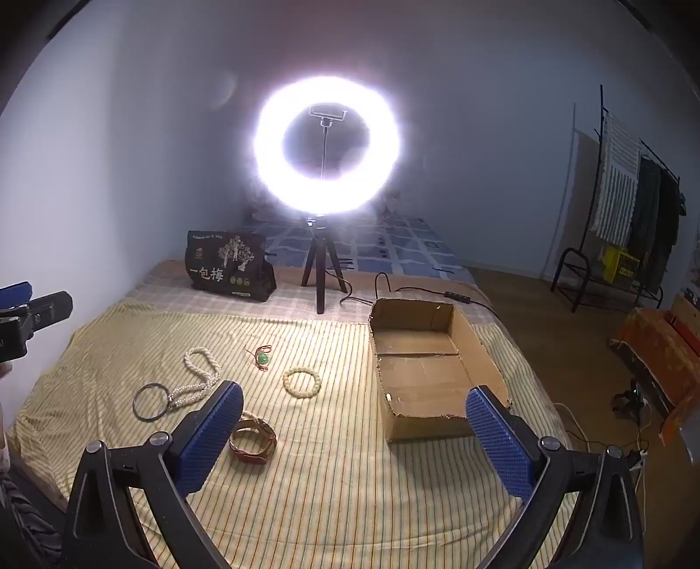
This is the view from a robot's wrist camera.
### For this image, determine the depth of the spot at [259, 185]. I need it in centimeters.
116.4 cm

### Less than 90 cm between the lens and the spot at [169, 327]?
yes

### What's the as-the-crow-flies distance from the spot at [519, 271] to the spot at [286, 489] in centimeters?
222.8 cm

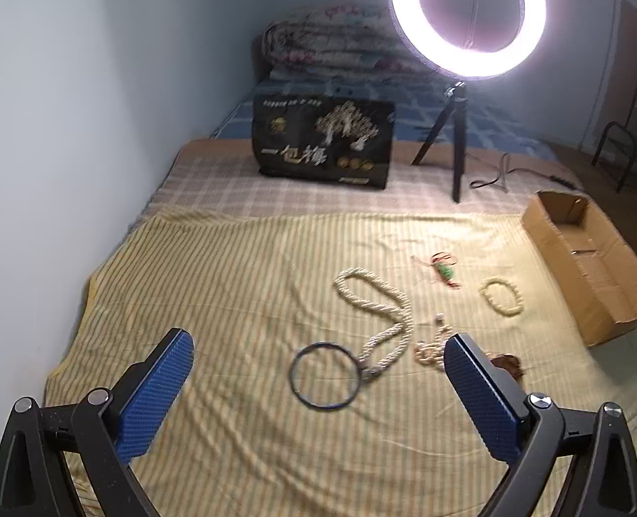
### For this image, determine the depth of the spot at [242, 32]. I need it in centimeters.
81.4 cm

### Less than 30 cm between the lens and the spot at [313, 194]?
no

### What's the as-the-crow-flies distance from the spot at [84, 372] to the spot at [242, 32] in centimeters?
106.5 cm

